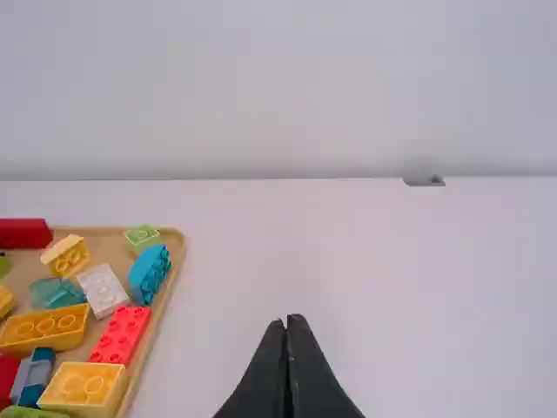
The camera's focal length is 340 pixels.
required lateral move for the pinkish-red block seen at (120, 339): left
fingertip move to the yellow block seen at (83, 389): left 146 millimeters, down 149 millimeters and forward 91 millimeters
the pinkish-red block seen at (120, 339) offset from fingertips along pointing direction: 142 millimeters
